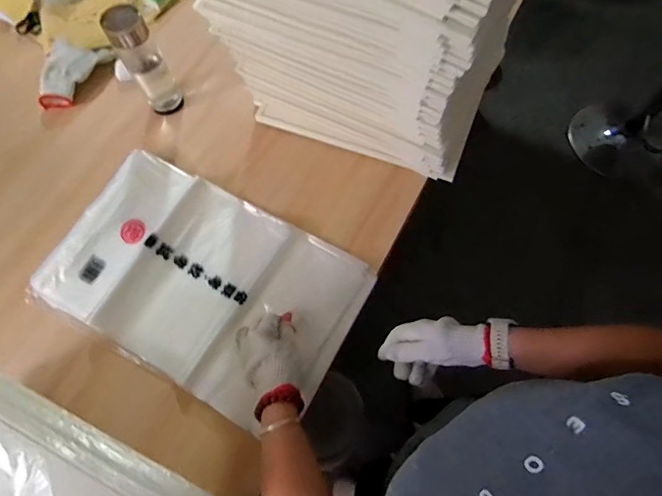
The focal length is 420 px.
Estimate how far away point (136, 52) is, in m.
0.693
